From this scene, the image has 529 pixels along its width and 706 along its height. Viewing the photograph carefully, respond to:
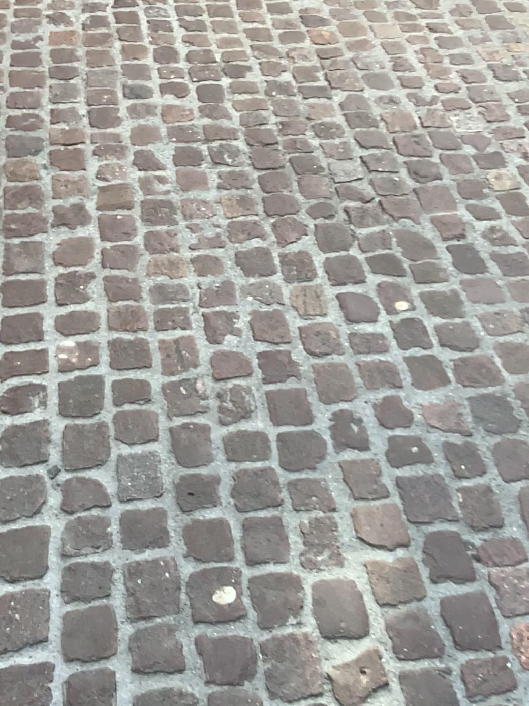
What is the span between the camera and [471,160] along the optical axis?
231 centimetres

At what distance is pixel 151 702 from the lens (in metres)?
1.29

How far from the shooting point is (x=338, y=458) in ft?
5.31

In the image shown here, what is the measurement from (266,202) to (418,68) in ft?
2.91

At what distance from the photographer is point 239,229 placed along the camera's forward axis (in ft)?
6.69

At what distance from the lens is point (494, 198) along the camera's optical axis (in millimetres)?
2201

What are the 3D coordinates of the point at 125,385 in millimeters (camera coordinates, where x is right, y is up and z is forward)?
(-291, -68, 1693)

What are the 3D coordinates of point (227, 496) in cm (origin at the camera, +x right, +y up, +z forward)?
(-7, -27, 155)

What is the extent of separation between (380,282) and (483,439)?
476 mm

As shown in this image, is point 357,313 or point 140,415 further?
point 357,313

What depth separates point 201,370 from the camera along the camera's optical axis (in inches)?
68.4

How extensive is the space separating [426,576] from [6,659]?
729 mm

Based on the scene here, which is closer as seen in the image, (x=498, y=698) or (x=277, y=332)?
(x=498, y=698)

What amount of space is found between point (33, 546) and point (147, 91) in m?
1.47

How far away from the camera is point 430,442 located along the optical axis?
1.66 m

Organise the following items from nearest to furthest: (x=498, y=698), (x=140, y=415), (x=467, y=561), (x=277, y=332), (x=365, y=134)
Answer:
(x=498, y=698) → (x=467, y=561) → (x=140, y=415) → (x=277, y=332) → (x=365, y=134)

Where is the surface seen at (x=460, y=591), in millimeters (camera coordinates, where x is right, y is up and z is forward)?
(345, -420, 1453)

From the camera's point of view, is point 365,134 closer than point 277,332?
No

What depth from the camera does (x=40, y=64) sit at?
2.44 metres

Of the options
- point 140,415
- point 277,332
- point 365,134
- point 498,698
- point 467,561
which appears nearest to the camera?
point 498,698

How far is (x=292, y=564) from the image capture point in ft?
4.80

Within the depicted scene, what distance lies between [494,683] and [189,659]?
1.64 ft

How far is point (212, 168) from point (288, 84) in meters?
0.51
